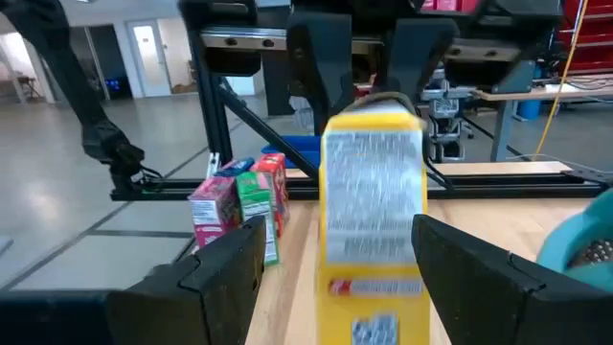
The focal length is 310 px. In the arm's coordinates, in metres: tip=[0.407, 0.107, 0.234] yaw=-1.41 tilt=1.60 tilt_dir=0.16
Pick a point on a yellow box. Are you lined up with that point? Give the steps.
Yellow box: pixel (374, 300)
Going straight down, the gripper lands at: (339, 258)
Error right in the picture ≈ 0.011 m
Error up in the picture ≈ -0.005 m
Picture right, in the arm's axes = (cos(yaw), sin(yaw)) = (cos(-1.41), sin(-1.41)) = (0.160, -0.987)
Picture up, in the arm's axes = (-sin(yaw), cos(yaw)) = (0.987, 0.160)
Move = error right × picture right + error up × picture up = 0.011 × (0.160, -0.987) + (-0.005) × (0.987, 0.160) = (-0.003, -0.012) m
Target = tip + move = (0.407, 0.107) + (-0.003, -0.012) = (0.404, 0.095) m
Length of the move = √((-0.003)² + (-0.012)²) = 0.012 m
Lined up (within 0.02 m)? 0.012 < 0.02, so yes
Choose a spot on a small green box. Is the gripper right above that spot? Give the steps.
Small green box: pixel (252, 182)
Going straight down, the gripper lands at: (339, 258)
Error right in the picture ≈ -0.096 m
Error up in the picture ≈ 0.304 m
Picture right, in the arm's axes = (cos(yaw), sin(yaw)) = (cos(-1.41), sin(-1.41)) = (0.160, -0.987)
Picture up, in the arm's axes = (-sin(yaw), cos(yaw)) = (0.987, 0.160)
Move = error right × picture right + error up × picture up = -0.096 × (0.160, -0.987) + 0.304 × (0.987, 0.160) = (0.285, 0.143) m
Target = tip + move = (0.407, 0.107) + (0.285, 0.143) = (0.692, 0.250) m
Length of the move = √(0.285² + 0.143²) = 0.319 m
Lined up (within 0.02 m)? 0.319 ≥ 0.02, so no
